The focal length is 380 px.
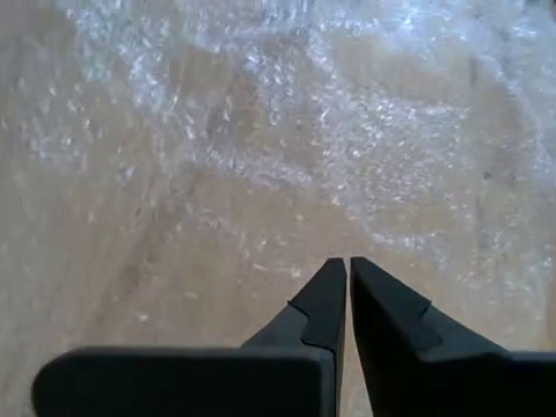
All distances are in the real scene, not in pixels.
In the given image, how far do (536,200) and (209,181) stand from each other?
8.74 inches

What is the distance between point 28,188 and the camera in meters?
0.16

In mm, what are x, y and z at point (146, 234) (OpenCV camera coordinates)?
(-57, 11, 167)

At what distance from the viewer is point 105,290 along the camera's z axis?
0.496 feet

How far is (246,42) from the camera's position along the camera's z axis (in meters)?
0.25

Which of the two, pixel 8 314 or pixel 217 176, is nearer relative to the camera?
pixel 8 314

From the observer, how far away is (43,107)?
7.30 inches

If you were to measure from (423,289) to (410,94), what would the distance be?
14.8 cm

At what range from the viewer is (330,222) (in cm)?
19.5

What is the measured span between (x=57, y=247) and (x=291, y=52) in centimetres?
18.4

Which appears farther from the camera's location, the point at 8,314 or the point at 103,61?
the point at 103,61

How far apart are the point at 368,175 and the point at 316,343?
170 mm

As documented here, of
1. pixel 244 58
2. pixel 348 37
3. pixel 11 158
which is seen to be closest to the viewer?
pixel 11 158

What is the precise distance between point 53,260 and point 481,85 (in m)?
0.32

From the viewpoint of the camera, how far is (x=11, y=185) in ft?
0.53

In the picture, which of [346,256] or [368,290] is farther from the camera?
[346,256]

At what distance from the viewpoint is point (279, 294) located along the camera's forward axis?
0.17 meters

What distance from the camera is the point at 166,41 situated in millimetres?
229

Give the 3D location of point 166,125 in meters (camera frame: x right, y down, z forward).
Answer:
(-0.057, -0.043, 0.198)

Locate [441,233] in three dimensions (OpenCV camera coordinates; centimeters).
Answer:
(9.5, 1.4, 21.1)

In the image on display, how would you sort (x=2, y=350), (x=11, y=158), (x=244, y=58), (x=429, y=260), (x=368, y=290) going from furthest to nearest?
(x=244, y=58), (x=429, y=260), (x=11, y=158), (x=2, y=350), (x=368, y=290)

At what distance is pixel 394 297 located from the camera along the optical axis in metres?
0.08
